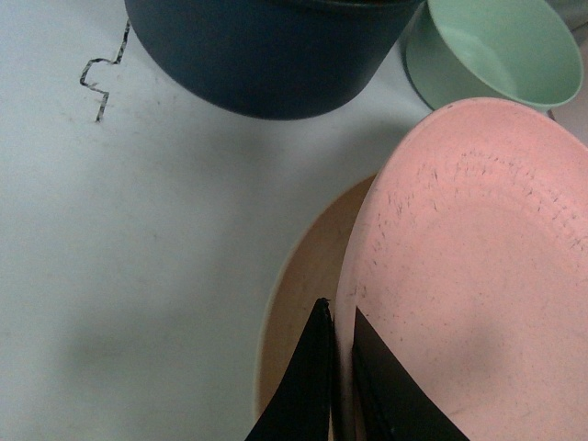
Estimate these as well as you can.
**Question:** Tell me if the pink plate @ (478, 304) is nearer to the camera than 8 centimetres. True or false?
**Answer:** false

**Question:** Tell me if the surface at (538, 223) is nearer to the camera than 9 centimetres. True or false?
**Answer:** false

**Question:** Tell me if the surface at (118, 136) is nearer to the camera than 8.2 centimetres. True or false?
**Answer:** false

